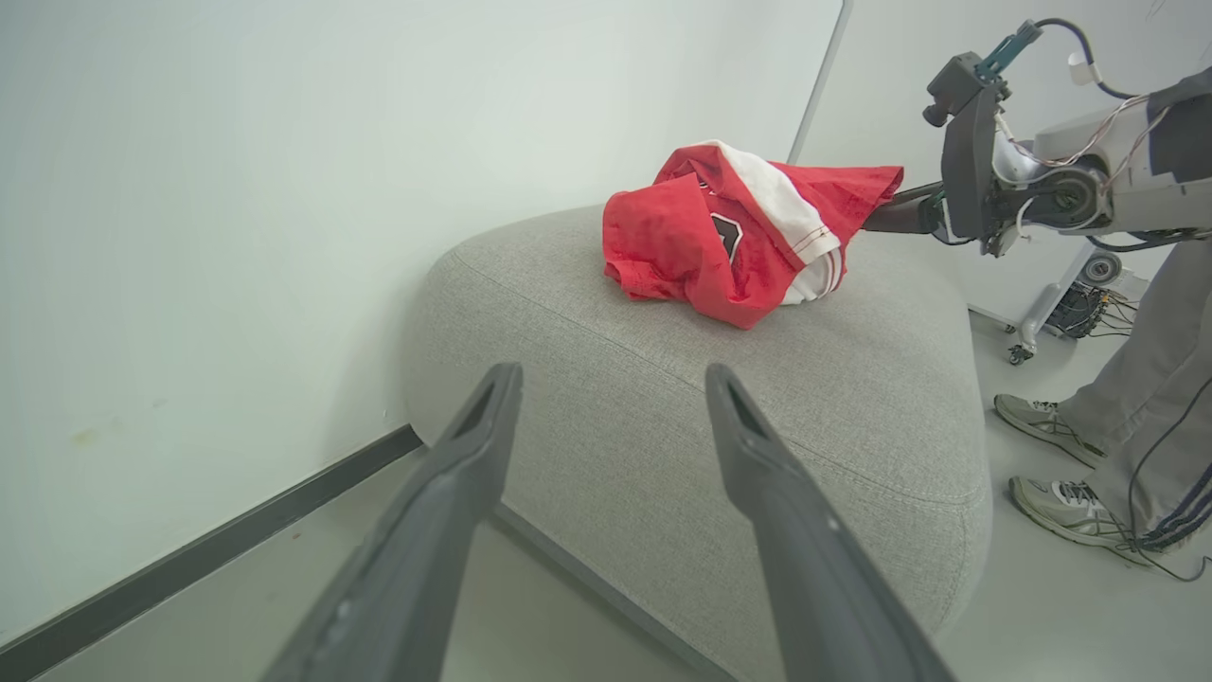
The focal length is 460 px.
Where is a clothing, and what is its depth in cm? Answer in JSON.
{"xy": [725, 240], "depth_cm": 37.0}
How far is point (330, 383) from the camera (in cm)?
48.1
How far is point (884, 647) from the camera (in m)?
0.061
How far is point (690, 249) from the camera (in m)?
0.359
